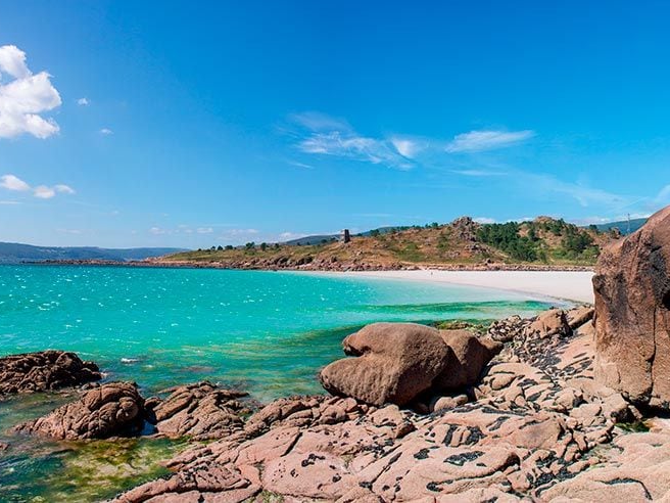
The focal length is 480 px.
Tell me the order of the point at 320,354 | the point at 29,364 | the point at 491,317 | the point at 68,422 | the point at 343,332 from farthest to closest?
1. the point at 491,317
2. the point at 343,332
3. the point at 320,354
4. the point at 29,364
5. the point at 68,422

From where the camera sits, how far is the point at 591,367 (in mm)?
16252

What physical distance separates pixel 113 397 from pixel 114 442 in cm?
197

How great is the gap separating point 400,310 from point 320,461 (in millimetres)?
44652

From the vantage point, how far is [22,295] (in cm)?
7765

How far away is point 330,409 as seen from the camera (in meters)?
16.6

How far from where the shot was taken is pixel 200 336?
125 ft

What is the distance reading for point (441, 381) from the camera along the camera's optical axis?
1725 centimetres

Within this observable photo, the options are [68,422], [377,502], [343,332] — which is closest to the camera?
[377,502]

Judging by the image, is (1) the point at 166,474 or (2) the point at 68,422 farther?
(2) the point at 68,422

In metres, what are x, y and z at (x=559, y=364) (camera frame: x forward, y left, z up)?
(18.22, -8.49, -4.28)

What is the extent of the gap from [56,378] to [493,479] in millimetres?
20644

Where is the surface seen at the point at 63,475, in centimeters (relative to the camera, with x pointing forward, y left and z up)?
(1326, 741, -614)

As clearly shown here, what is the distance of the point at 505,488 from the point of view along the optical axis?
30.3 ft

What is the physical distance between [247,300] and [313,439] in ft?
201

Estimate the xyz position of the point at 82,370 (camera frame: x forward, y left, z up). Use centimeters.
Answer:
(2396, 1248, -589)

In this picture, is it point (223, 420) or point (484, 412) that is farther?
point (223, 420)

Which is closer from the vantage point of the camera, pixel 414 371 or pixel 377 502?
pixel 377 502

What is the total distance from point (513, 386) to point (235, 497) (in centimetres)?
1006

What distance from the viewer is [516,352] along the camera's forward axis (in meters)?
24.2

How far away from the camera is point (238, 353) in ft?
101

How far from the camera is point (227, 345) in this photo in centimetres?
3411

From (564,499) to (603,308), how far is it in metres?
8.14
